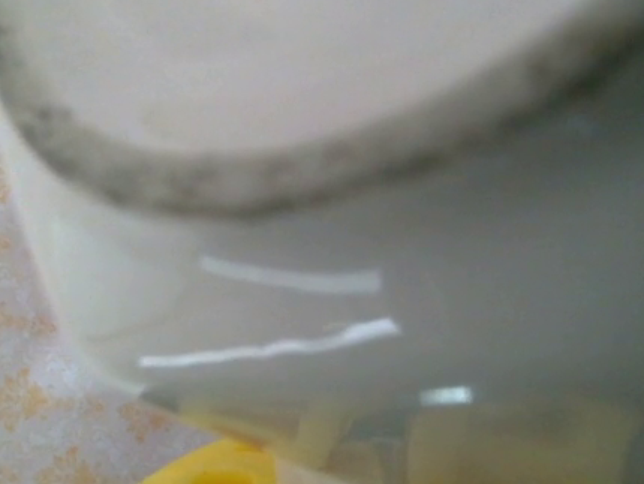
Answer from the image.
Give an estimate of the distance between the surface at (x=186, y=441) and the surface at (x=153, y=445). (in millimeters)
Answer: 35 mm.
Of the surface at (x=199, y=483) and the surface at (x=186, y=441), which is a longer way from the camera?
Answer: The surface at (x=186, y=441).
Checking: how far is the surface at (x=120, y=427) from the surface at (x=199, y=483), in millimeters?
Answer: 606 mm.
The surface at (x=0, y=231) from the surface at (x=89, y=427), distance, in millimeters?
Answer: 216 mm.
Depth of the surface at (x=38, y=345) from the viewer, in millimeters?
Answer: 597 mm.
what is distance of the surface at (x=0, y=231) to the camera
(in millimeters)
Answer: 596 mm.
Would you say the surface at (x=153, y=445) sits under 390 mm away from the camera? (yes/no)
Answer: No.
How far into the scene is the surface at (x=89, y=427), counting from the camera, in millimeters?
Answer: 607 mm.
